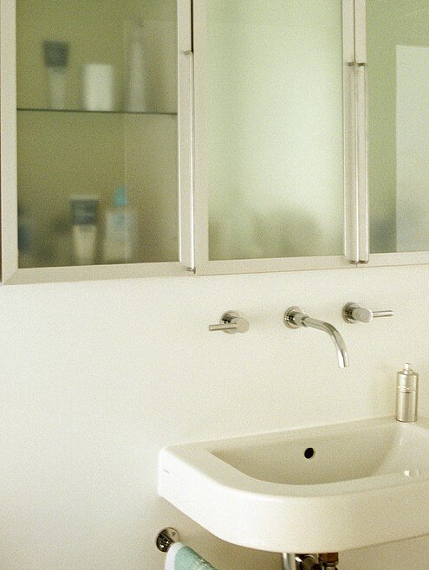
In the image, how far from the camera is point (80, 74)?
65.5 inches

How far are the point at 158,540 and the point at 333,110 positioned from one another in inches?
39.6

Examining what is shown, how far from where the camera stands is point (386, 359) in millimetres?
2058

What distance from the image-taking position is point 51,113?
64.5 inches

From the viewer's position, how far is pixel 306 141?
74.7 inches

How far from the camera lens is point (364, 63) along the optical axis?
1.91 metres

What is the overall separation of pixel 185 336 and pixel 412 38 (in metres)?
0.86

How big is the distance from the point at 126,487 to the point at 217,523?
31 centimetres

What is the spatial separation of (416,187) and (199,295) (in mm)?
587

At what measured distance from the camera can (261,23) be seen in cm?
184

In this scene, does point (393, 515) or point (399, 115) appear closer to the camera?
point (393, 515)

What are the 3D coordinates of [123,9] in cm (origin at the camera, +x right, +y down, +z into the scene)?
(-18, -53, 169)

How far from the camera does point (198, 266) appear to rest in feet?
5.73

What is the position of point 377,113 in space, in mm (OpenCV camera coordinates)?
(369, -387, 1963)

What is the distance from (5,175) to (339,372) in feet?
2.94

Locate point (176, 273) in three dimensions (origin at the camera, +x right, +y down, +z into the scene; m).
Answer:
(-0.08, -0.02, 1.74)

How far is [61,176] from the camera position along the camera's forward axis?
1.64 m

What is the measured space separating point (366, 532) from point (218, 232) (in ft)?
2.17

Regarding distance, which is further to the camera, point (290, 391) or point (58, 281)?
point (290, 391)

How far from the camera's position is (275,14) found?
185 cm
